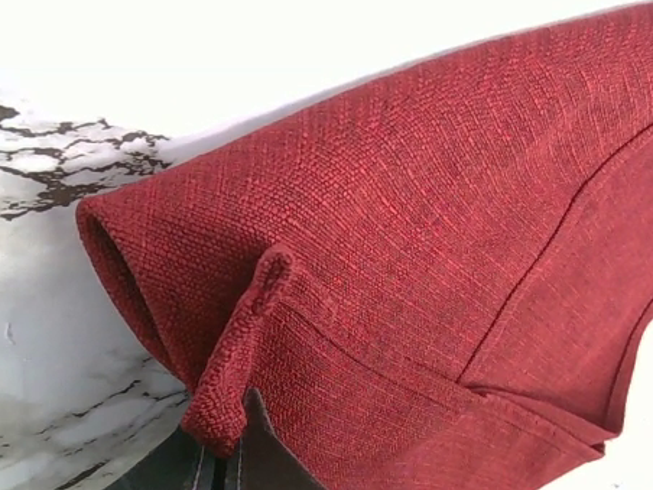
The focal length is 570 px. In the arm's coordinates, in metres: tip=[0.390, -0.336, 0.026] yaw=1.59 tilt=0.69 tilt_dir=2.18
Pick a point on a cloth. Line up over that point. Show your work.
Cloth: pixel (435, 258)
Going straight down, the gripper lands at: (222, 392)
Gap right in the image ≈ 0.074 m
Gap up in the image ≈ 0.024 m
Image right, in the arm's axes = (cos(yaw), sin(yaw)) = (cos(1.59), sin(1.59)) = (-0.019, 1.000)
Image up, in the arm's axes = (-sin(yaw), cos(yaw)) = (-1.000, -0.019)
Move = gap right × image right + gap up × image up = 0.074 × (-0.019, 1.000) + 0.024 × (-1.000, -0.019) = (-0.025, 0.074) m
New position = tip + move = (0.390, -0.336) + (-0.025, 0.074) = (0.365, -0.262) m
Distance to move = √((-0.025)² + 0.074²) = 0.078 m
Lined up before moving (within 0.02 m)? 0.078 ≥ 0.02, so no
